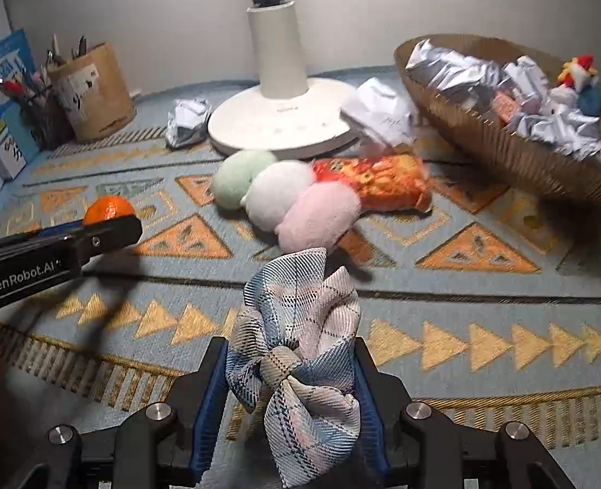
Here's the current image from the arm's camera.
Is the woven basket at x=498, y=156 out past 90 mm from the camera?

Yes.

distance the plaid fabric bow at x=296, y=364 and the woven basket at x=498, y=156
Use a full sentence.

The woven basket at x=498, y=156 lies at a distance from the plaid fabric bow at x=296, y=364 of about 171 mm.

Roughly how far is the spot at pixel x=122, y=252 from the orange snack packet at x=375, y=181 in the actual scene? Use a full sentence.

The 3D distance between the spot at pixel x=122, y=252 and the orange snack packet at x=375, y=181 comes to 190 mm.

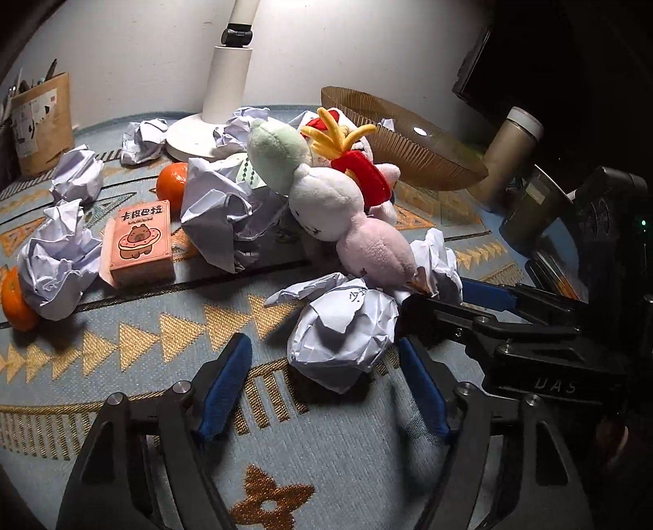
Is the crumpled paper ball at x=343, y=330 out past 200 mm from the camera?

No.

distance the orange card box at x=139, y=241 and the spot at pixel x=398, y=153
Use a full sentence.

The spot at pixel x=398, y=153 lies at a distance from the orange card box at x=139, y=241 of about 242 mm.

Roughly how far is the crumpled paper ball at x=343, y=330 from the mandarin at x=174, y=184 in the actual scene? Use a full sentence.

The 3D distance between the crumpled paper ball at x=343, y=330 and the mandarin at x=174, y=184 comes to 149 mm.

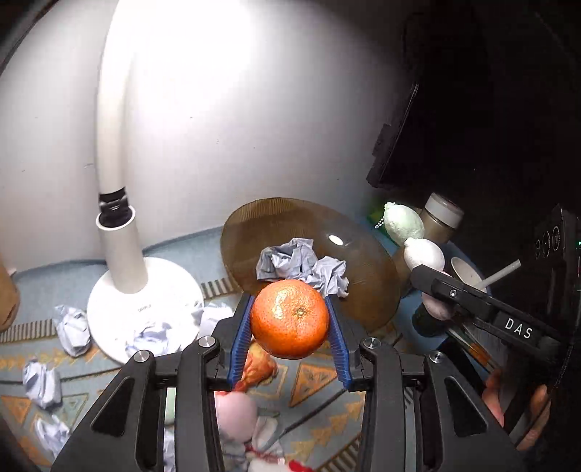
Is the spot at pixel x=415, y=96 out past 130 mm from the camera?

Yes.

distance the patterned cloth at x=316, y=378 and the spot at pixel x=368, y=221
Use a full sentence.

The spot at pixel x=368, y=221 lies at a distance from the patterned cloth at x=316, y=378 of about 486 mm.

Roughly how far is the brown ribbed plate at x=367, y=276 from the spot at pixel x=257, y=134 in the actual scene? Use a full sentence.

The 3D distance between the brown ribbed plate at x=367, y=276 and the spot at pixel x=257, y=134 comes to 285 mm.

